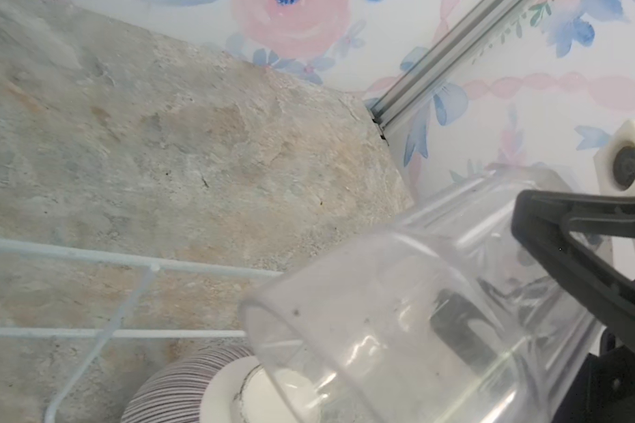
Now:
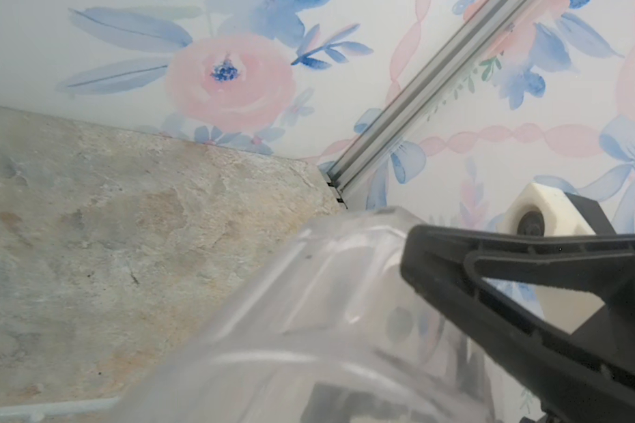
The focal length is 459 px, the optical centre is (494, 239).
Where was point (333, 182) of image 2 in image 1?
[376, 119]
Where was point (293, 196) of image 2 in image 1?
[341, 126]
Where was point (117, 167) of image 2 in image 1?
[187, 78]
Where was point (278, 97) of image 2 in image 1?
[333, 27]
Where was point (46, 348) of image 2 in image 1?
[134, 232]
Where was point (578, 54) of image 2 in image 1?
[631, 4]
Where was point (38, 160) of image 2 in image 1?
[121, 63]
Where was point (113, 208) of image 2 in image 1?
[185, 116]
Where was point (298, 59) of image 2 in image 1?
out of view
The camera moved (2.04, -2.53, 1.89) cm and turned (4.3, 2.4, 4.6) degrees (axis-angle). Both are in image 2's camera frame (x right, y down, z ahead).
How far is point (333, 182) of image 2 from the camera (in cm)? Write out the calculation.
Same point in image 1: (376, 119)
Lens distortion: small, but non-square pixels can throw off triangulation
Depth ~ 73.3 cm
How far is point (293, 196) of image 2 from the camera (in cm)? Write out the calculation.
Same point in image 1: (341, 126)
Lens distortion: small, but non-square pixels can throw off triangulation
Depth ~ 59.1 cm
